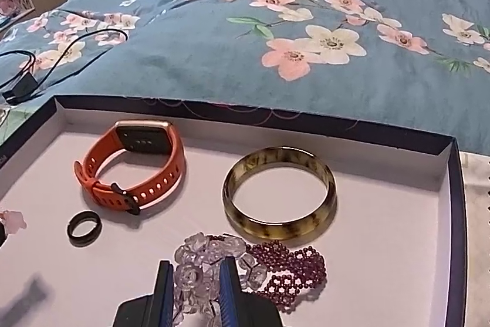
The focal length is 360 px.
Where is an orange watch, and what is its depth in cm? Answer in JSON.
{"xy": [151, 138], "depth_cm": 23.3}
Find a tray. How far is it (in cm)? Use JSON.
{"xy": [392, 246], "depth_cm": 15.8}
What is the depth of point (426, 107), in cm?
32.0
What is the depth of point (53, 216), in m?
0.229
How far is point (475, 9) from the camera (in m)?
0.536
